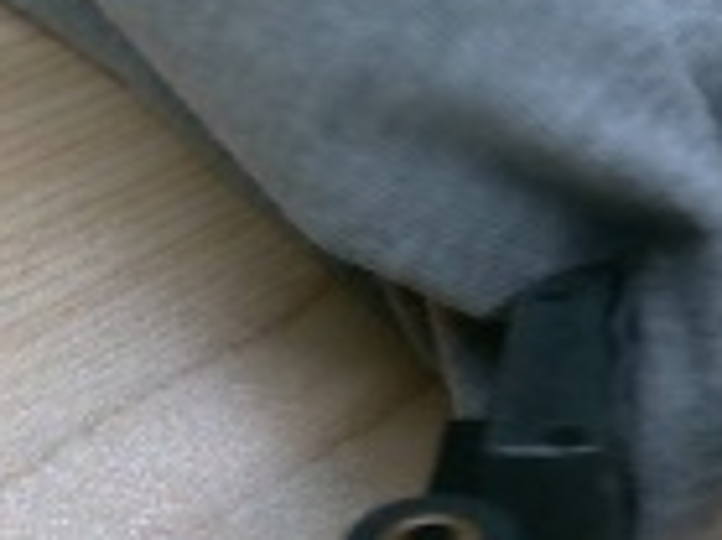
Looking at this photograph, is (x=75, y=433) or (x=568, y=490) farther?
(x=75, y=433)

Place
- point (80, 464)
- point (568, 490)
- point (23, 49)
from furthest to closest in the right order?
point (23, 49), point (80, 464), point (568, 490)

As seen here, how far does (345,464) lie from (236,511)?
1.1 cm

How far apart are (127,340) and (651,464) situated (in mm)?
59

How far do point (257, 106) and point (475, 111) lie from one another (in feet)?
0.060

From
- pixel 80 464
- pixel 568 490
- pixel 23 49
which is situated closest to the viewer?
pixel 568 490

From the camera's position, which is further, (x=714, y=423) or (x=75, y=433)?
(x=75, y=433)

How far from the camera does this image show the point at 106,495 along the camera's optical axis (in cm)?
11.6

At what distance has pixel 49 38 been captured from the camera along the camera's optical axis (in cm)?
14.4

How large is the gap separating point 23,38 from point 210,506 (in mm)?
63

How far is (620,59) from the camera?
0.272 feet

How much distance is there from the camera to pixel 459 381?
4.02 inches

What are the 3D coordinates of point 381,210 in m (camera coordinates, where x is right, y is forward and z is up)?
(0.002, 0.092, 0.005)

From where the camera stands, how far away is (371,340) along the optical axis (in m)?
0.125

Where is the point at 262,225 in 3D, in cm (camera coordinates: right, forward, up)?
(-1.0, 13.2, 0.5)

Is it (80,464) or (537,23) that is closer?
(537,23)

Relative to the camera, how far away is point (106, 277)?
0.419 feet

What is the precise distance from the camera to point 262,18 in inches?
3.63

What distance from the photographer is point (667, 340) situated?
9.0 centimetres

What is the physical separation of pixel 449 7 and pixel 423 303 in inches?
1.53

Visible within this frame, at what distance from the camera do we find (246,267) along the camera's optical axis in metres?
0.129

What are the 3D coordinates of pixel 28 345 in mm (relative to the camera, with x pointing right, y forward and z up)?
(-33, 124, -8)
